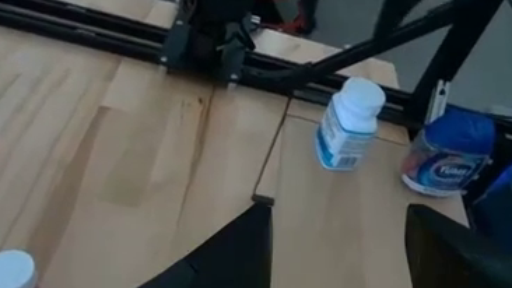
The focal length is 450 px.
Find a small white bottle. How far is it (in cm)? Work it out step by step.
Pixel: (346, 132)
Opposite edges: (329, 168), (369, 81)
Size in pixels = sqrt((369 - 329)^2 + (168 - 81)^2) = 96 px
Actual size ≈ 9.2 cm
Depth = focal length * actual size / size in pixels = 450 * 9.2 / 96 = 43.1 cm
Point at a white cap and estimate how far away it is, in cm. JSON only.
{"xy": [7, 270], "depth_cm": 36.5}
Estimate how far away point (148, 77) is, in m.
0.689
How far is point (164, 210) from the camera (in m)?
0.537
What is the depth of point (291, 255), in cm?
37.2
